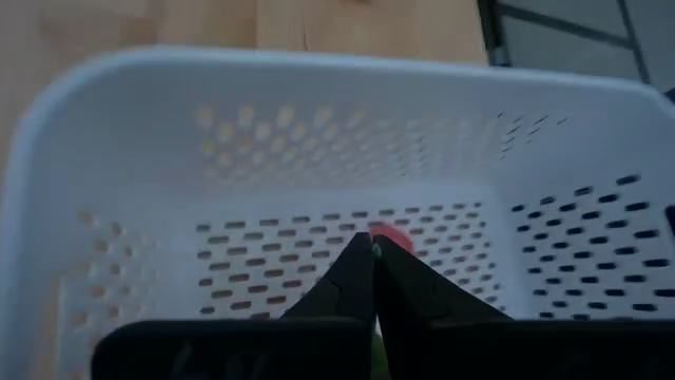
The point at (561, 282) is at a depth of 17 centimetres.
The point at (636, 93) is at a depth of 12 centimetres.
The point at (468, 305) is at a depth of 6 centimetres.
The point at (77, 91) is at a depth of 7 centimetres.
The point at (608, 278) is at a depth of 15 centimetres.
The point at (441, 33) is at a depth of 22 centimetres.
